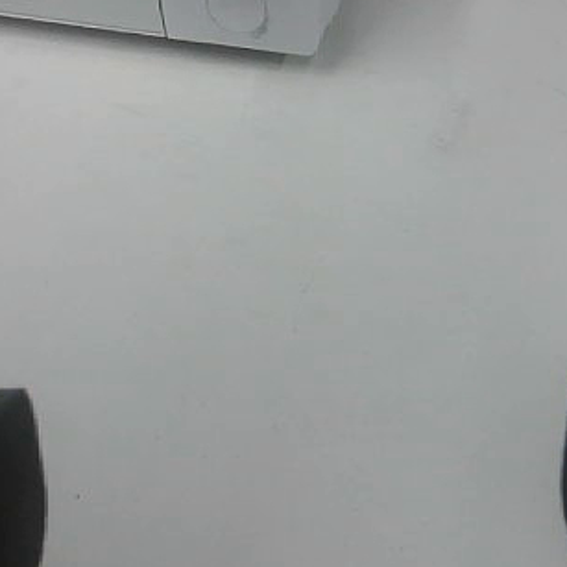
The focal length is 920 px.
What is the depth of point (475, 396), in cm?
39.9
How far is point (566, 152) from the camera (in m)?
0.50
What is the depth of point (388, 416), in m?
0.39
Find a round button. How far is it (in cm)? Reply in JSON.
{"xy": [237, 10], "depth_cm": 52.0}
